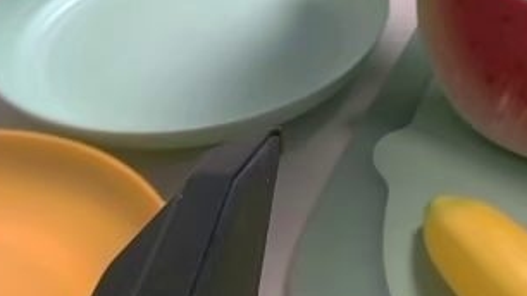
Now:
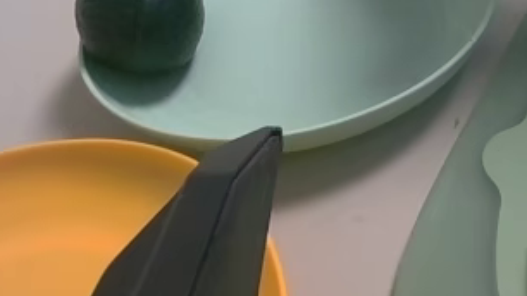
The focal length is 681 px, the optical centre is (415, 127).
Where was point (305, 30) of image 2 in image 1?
[207, 36]
